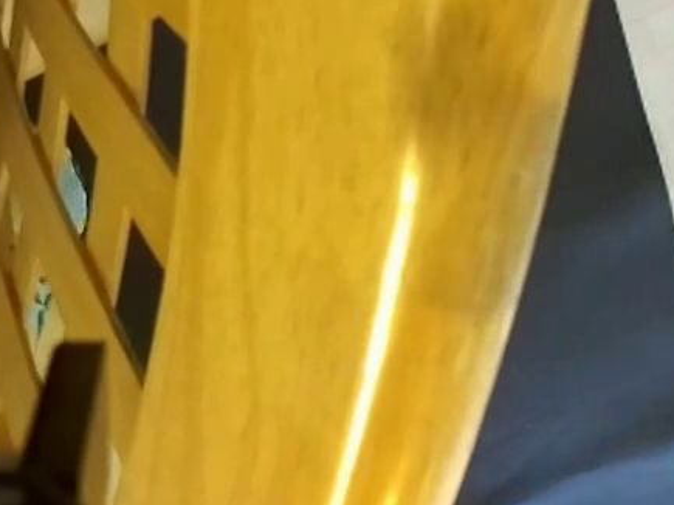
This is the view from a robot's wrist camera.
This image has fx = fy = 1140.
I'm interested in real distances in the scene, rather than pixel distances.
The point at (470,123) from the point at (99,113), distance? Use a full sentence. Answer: Between the point at (470,123) and the point at (99,113), the distance is 164 mm.
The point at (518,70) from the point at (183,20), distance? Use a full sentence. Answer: Between the point at (518,70) and the point at (183,20), the distance is 99 mm.
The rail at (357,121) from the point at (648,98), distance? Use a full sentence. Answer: Between the rail at (357,121) and the point at (648,98), the distance is 1234 mm.
